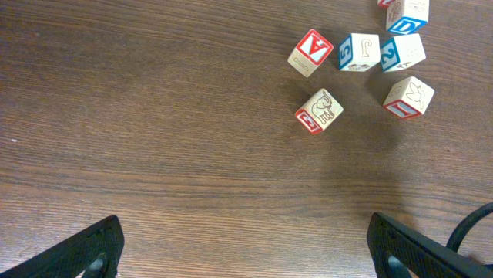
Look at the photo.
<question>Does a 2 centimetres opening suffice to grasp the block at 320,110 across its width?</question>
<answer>Nope</answer>
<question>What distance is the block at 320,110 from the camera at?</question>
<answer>The depth is 24.2 centimetres.</answer>
